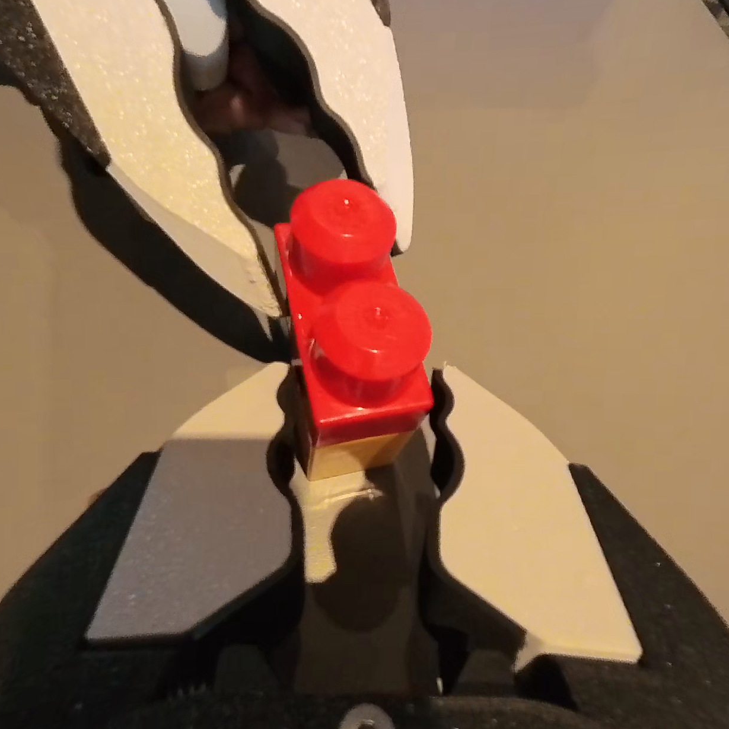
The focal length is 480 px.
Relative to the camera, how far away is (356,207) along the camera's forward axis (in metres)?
0.124

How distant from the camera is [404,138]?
0.137 meters

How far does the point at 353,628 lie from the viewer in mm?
146

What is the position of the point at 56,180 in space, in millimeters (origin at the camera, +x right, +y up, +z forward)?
(-129, 75, 207)

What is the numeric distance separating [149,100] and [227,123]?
0.074 metres

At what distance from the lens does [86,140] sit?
121mm

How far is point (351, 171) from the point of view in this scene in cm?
14.0

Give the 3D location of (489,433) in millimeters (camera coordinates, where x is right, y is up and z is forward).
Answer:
(27, -16, 101)

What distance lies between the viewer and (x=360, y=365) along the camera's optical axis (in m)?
0.106

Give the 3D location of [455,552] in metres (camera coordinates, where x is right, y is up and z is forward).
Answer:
(0.014, -0.030, 0.073)

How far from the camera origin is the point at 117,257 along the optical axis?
0.637 ft

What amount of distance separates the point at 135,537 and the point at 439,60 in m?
0.298

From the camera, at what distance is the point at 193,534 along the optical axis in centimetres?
7.4

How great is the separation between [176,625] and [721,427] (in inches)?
8.83

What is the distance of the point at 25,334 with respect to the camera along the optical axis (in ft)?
0.570
